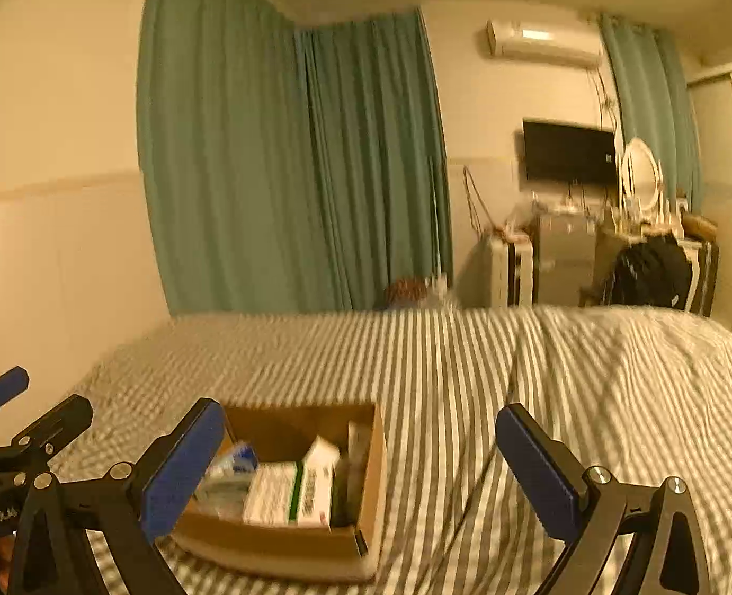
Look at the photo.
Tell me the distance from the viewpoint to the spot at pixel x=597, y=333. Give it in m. 0.47 m.
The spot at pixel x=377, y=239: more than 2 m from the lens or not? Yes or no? Yes.
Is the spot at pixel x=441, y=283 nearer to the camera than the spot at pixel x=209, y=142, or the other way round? The spot at pixel x=209, y=142.
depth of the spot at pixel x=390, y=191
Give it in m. 2.29 m.
